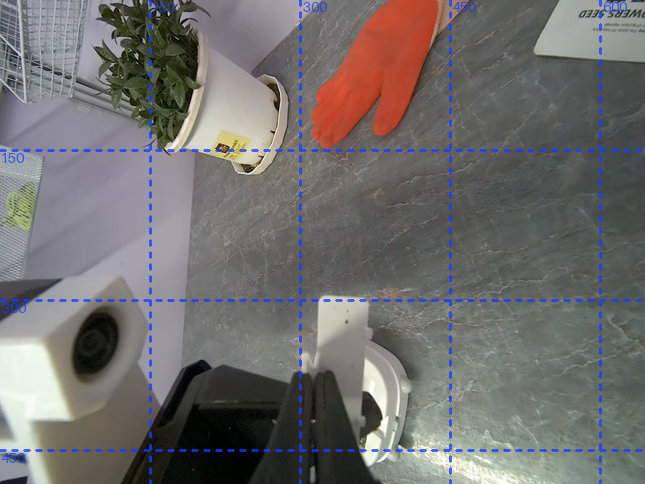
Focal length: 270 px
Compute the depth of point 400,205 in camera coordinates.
281 mm.
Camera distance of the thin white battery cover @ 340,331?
99 mm.
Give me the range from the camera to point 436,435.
238 mm.
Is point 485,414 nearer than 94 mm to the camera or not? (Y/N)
N.
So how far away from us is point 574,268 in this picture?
191 mm.
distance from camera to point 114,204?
611 mm.
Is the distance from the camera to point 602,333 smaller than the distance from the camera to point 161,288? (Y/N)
Y.
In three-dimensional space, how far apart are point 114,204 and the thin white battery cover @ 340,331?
723 mm.
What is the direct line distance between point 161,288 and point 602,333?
752 mm.
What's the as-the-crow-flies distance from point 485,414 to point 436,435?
47 mm.
